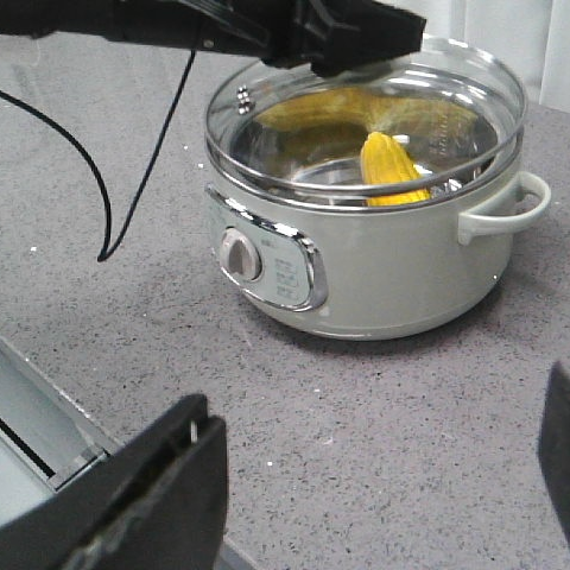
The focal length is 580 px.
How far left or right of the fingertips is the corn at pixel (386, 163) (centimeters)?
Right 0.9 centimeters
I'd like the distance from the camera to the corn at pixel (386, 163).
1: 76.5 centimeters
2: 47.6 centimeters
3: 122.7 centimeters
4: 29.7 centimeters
2: 47.6 centimeters
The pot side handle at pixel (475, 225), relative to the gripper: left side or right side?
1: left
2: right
2: right
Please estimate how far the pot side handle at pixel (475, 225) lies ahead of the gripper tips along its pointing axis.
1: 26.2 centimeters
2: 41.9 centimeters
1: 26.2 centimeters
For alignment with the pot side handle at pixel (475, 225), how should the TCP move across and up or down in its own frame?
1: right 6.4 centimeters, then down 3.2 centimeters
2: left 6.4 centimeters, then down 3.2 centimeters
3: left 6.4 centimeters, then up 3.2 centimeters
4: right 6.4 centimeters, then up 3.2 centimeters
1: right 6.4 centimeters, then down 3.2 centimeters
